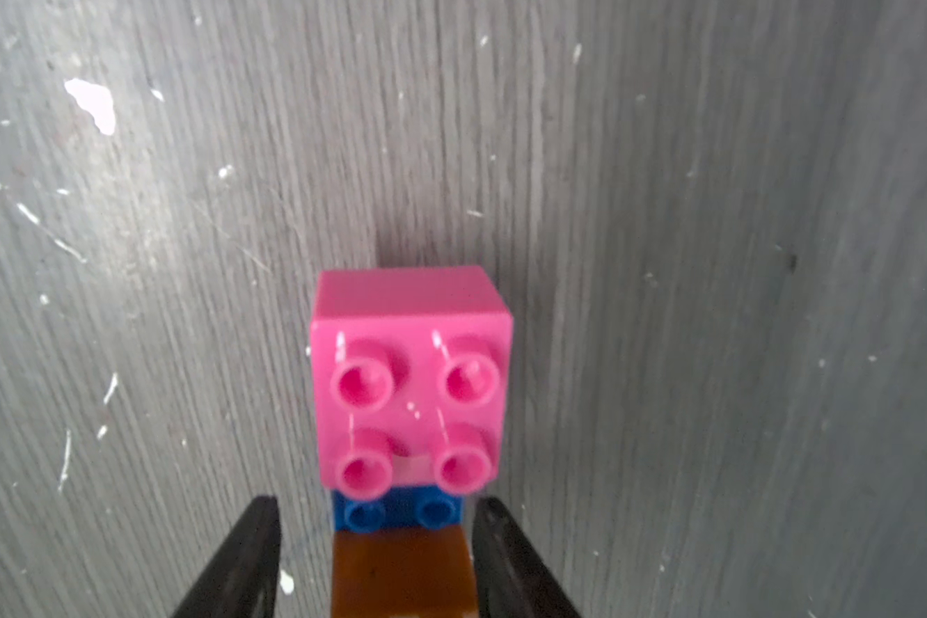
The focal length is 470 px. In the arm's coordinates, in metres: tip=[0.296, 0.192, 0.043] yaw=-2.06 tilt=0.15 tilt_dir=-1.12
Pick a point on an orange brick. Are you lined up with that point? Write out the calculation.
Orange brick: pixel (399, 590)
Spot straight below the gripper: (396, 512)
Offset right in the picture ≈ 0.000 m
Offset up in the picture ≈ -0.008 m
Picture right, in the arm's axes = (cos(yaw), sin(yaw)) = (cos(-2.06), sin(-2.06)) = (-0.470, -0.883)
Picture up, in the arm's axes = (-sin(yaw), cos(yaw)) = (0.883, -0.470)
Move = offset right × picture right + offset up × picture up = 0.000 × (-0.470, -0.883) + (-0.008) × (0.883, -0.470) = (-0.007, 0.004) m
New position = tip + move = (0.296, 0.192) + (-0.007, 0.004) = (0.289, 0.196) m
Distance to move = √((-0.007)² + 0.004²) = 0.008 m
Lined up (within 0.02 m)? 0.008 < 0.02, so yes
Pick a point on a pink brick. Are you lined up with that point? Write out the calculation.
Pink brick: pixel (410, 381)
Spot straight below the gripper: (396, 512)
Offset right in the picture ≈ 0.001 m
Offset up in the picture ≈ 0.037 m
Picture right, in the arm's axes = (cos(yaw), sin(yaw)) = (cos(-2.06), sin(-2.06)) = (-0.470, -0.883)
Picture up, in the arm's axes = (-sin(yaw), cos(yaw)) = (0.883, -0.470)
Move = offset right × picture right + offset up × picture up = 0.001 × (-0.470, -0.883) + 0.037 × (0.883, -0.470) = (0.032, -0.018) m
New position = tip + move = (0.296, 0.192) + (0.032, -0.018) = (0.328, 0.174) m
Distance to move = √(0.032² + (-0.018)²) = 0.037 m
Lined up (within 0.02 m)? 0.037 ≥ 0.02, so no
